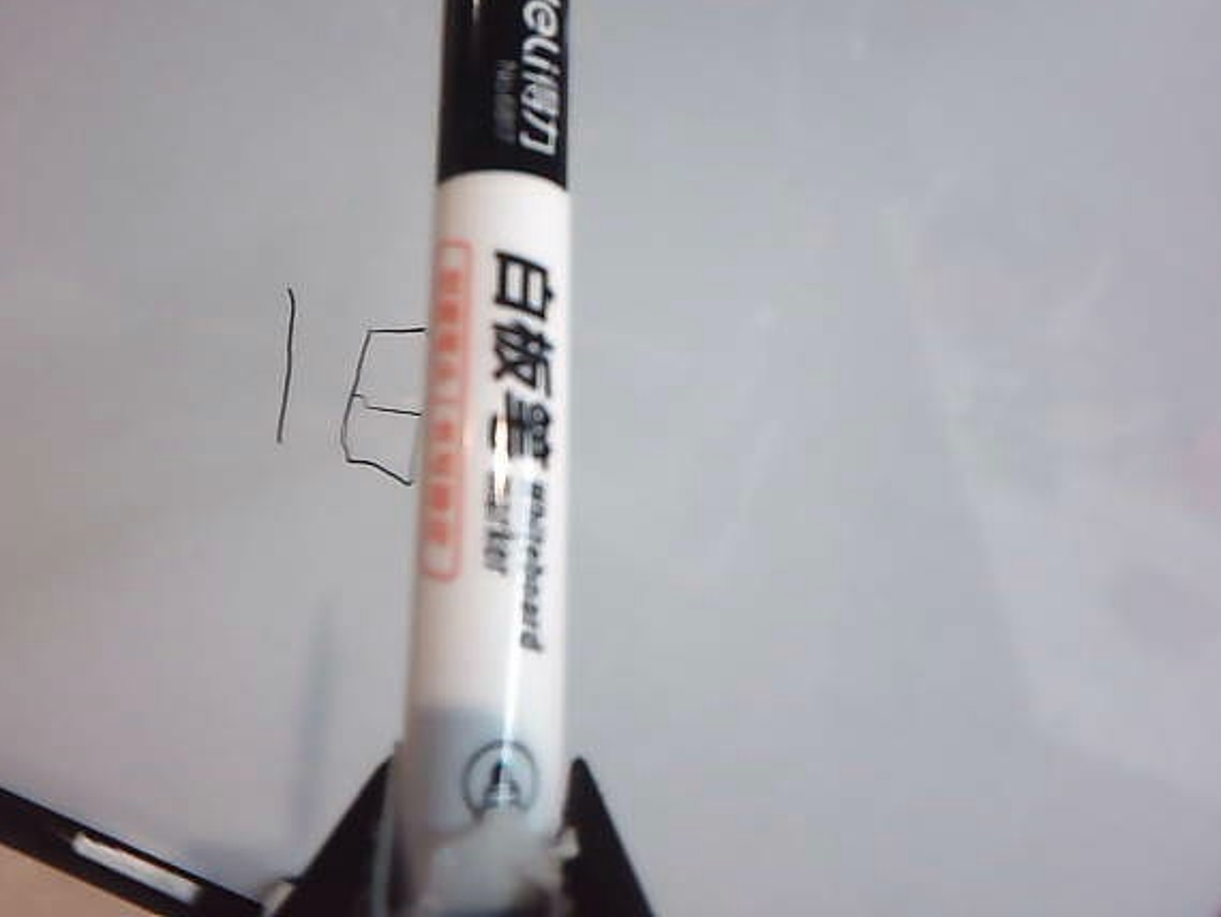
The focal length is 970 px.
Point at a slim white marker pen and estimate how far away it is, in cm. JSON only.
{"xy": [483, 755], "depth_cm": 8.1}
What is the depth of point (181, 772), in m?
0.74
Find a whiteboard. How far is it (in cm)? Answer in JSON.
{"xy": [911, 547], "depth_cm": 55.0}
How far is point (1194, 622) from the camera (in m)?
0.53
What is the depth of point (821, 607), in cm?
57.5
